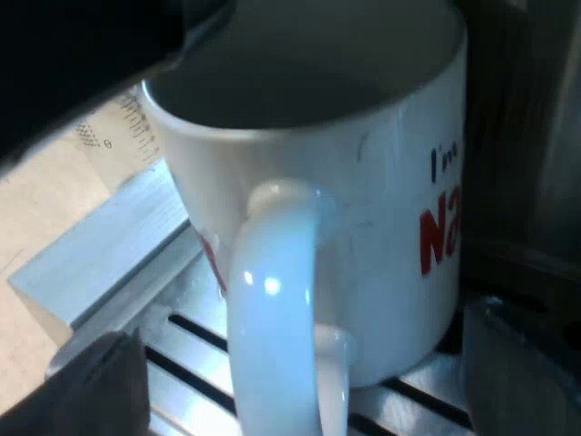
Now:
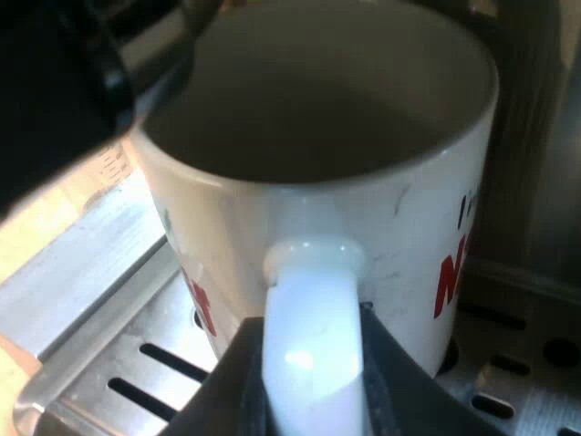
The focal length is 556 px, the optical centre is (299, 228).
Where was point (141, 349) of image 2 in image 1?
[170, 319]
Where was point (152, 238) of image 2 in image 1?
[182, 215]
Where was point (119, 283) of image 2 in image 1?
[149, 257]
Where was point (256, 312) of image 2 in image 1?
hidden
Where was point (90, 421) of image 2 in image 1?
hidden
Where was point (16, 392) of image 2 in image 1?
[48, 360]
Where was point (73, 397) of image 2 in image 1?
hidden
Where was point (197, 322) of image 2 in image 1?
[223, 295]
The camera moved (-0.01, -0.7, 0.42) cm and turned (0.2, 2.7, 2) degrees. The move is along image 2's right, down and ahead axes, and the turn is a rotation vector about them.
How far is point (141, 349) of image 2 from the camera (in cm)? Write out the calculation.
Same point in image 1: (170, 319)
Lens distortion: small
With the camera's turn undone = (170, 319) rotated by (-0.2, -2.7, -2) degrees = (145, 327)
Disparity in y = 327 - 349 = -22 px
Pixels from centre = 327 - 228 = 99 px
Depth = (focal length * move down - pixels from centre * move ahead) / disparity = (556 * (-0.7) - 99 * 0.42) / (-22) = (-389.2 - 41.58) / (-22) = -430.78 / (-22) = 19.6 cm
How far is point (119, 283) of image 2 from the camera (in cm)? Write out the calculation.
Same point in image 1: (149, 257)
Lens distortion: small
With the camera's turn undone = (149, 257) rotated by (-0.2, -2.7, -2) degrees = (122, 265)
Disparity in y = 265 - 283 = -18 px
Pixels from centre = 265 - 228 = 37 px
Depth = (focal length * move down - pixels from centre * move ahead) / disparity = (556 * (-0.7) - 37 * 0.42) / (-18) = (-389.2 - 15.54) / (-18) = -404.74 / (-18) = 22.5 cm
